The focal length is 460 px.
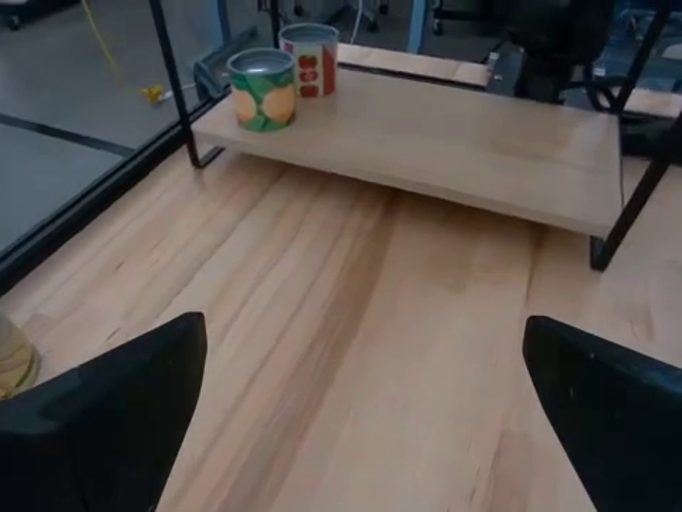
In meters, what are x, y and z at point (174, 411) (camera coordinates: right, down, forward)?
(-0.032, 0.030, 0.087)

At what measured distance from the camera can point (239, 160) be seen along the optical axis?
504 mm

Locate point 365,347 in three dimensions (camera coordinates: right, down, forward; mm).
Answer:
(18, 66, 332)

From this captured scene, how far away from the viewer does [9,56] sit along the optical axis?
9.439 ft

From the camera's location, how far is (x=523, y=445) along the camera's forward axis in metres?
0.283

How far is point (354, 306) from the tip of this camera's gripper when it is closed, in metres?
0.250

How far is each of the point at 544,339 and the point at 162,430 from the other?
8.0 centimetres

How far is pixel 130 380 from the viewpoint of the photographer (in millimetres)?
71

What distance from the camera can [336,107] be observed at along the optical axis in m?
0.493

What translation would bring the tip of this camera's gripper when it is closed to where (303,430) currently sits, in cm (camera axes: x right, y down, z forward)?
(-3.2, 9.0, 17.9)

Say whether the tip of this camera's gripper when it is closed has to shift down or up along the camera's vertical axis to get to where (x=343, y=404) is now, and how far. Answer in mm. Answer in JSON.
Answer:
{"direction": "down", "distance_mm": 77}

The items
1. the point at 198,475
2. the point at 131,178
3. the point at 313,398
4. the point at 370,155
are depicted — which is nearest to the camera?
the point at 198,475

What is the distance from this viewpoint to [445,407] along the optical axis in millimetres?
300

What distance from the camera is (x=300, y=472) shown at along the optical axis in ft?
0.886

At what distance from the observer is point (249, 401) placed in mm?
302

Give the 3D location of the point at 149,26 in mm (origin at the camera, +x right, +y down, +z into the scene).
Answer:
(-1367, -1639, 3262)

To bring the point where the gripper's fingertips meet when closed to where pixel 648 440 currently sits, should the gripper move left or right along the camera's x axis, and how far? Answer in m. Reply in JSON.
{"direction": "right", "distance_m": 0.040}

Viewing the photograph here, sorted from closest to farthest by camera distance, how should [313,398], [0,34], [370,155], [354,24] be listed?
[313,398], [370,155], [354,24], [0,34]

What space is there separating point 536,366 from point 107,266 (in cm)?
37.6

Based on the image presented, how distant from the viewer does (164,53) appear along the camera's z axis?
1.351 ft

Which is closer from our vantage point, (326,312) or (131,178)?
(326,312)

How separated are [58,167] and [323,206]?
6.659 feet

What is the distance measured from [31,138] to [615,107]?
2.504 m

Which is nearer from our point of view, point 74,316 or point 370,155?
point 74,316

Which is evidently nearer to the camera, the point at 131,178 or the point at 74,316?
the point at 74,316

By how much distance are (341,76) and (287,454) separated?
43.1 centimetres

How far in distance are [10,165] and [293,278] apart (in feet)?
7.302
